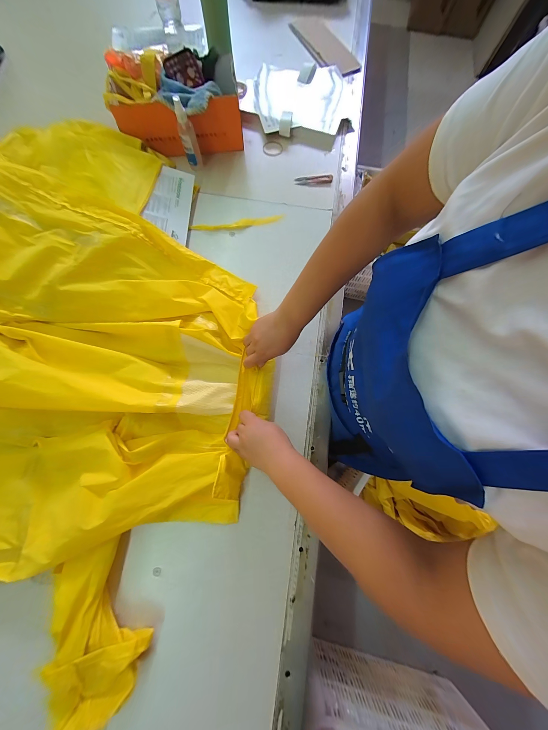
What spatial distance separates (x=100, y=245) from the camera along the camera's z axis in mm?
485

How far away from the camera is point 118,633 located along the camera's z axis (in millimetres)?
382

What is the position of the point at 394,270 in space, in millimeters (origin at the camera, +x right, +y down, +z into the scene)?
(109, -86, 213)

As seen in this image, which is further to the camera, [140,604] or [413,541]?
[140,604]

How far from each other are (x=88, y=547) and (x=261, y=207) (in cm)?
81.5

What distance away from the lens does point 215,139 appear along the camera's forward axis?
640 millimetres

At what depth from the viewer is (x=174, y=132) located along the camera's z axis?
59.8cm

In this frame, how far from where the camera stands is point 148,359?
497mm

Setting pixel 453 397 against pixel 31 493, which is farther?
pixel 31 493

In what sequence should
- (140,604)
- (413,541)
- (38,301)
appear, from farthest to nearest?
(38,301), (140,604), (413,541)

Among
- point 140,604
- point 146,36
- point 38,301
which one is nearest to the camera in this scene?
point 140,604

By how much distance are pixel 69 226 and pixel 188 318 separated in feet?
1.05

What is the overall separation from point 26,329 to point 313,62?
1156mm

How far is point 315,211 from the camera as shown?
0.63 metres

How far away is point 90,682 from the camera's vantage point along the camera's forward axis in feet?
1.20

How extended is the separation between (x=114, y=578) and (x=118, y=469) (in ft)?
0.62

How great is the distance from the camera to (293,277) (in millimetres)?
593

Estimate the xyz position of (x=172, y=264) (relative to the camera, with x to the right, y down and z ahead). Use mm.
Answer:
(-238, -237, 553)

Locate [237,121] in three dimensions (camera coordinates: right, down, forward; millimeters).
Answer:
(-98, -647, 624)

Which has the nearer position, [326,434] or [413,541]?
[413,541]

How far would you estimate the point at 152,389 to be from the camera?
1.499 ft

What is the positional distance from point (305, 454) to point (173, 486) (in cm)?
25.2

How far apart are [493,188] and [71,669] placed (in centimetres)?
76.5
